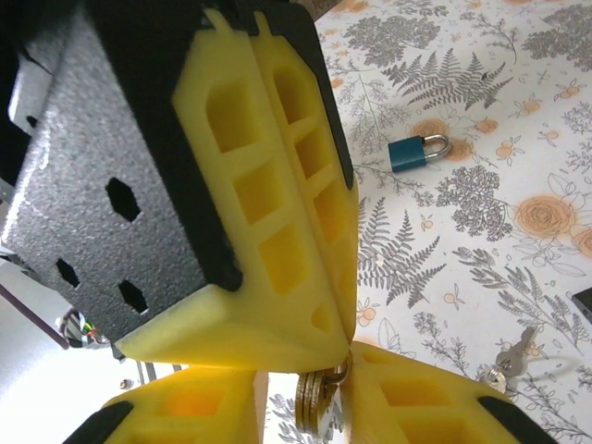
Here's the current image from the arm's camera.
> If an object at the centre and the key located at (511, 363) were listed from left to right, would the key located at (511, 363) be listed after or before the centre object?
After.
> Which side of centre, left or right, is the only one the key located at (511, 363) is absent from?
Left.
